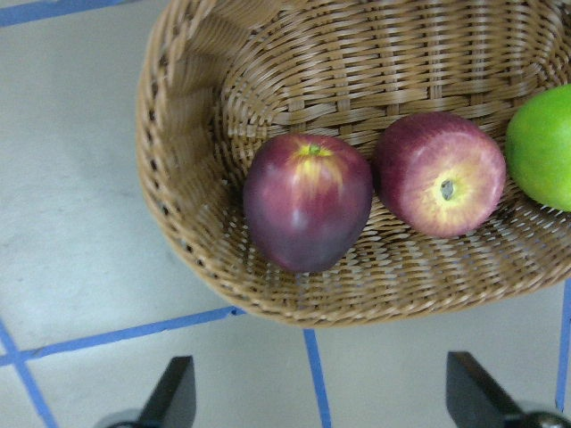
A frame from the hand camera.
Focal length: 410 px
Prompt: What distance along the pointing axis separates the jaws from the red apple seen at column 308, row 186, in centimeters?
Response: 6.8 centimeters.

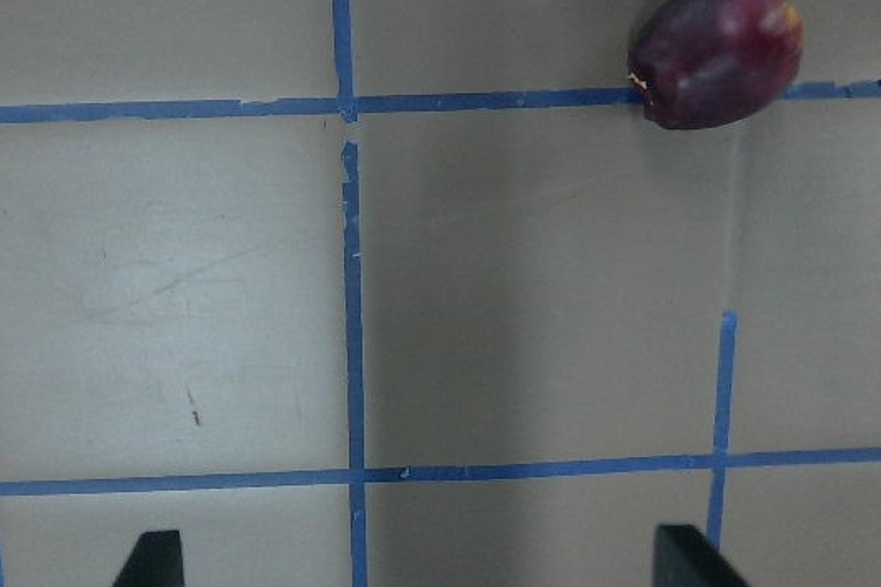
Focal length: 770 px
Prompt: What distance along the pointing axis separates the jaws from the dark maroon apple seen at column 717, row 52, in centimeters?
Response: 26.3 centimeters.

